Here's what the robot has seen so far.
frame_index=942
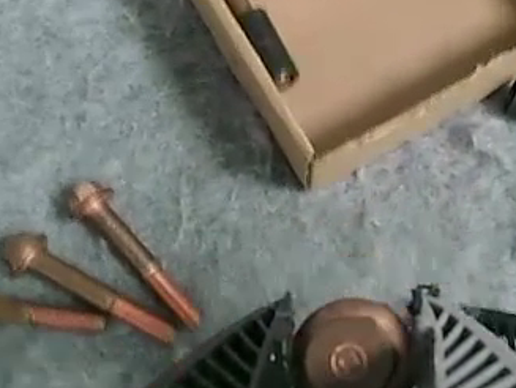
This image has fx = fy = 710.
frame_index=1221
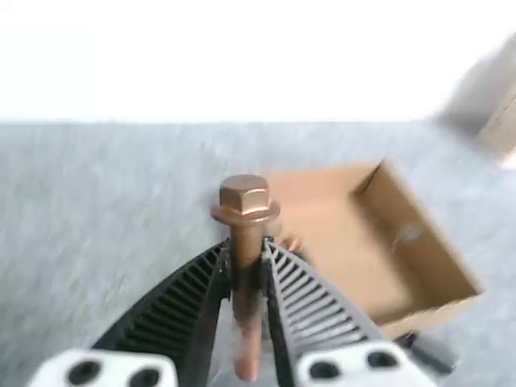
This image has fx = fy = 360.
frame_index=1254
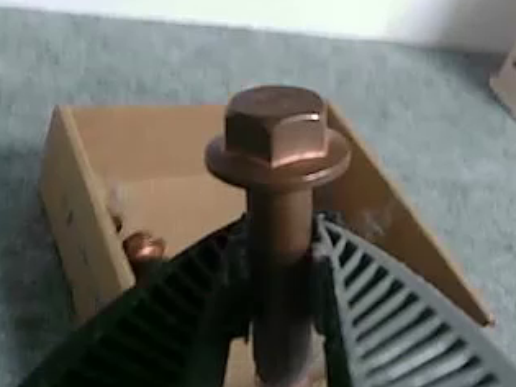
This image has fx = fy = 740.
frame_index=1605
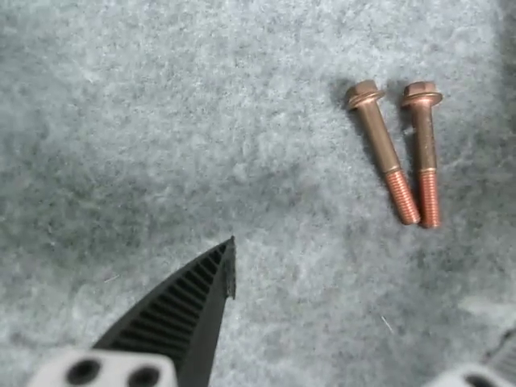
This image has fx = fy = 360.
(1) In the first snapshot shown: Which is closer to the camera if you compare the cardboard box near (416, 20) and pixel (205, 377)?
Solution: Should be pixel (205, 377).
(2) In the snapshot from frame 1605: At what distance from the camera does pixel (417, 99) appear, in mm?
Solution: That's 190mm.
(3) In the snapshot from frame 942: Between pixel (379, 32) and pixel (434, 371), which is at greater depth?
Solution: The farther one is pixel (379, 32).
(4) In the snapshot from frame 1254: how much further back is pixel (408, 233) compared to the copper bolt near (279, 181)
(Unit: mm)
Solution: 249mm farther.
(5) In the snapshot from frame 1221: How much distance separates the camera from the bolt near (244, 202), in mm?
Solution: I'd say 106mm.
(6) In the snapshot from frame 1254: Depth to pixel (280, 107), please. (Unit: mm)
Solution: The camera is 111mm from pixel (280, 107).
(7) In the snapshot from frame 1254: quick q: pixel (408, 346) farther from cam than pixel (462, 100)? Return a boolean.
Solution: false
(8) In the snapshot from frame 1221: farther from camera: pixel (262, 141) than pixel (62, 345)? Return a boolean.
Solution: true
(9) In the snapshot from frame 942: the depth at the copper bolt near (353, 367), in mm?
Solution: Looks like 119mm.
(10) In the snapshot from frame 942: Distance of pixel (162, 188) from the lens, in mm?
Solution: Looks like 311mm.
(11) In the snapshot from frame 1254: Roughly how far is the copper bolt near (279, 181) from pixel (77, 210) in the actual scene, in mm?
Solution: Roughly 214mm.
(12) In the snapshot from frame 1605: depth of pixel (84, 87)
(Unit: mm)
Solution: Pixel (84, 87) sits about 178mm away.
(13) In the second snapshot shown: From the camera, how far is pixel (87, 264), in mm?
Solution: The camera is 296mm from pixel (87, 264).
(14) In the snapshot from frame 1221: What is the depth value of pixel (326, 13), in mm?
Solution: Estimated at 414mm.
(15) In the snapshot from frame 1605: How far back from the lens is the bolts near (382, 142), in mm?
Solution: I'd estimate 186mm.
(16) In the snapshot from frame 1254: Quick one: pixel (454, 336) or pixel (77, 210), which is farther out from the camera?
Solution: I'd go with pixel (77, 210).
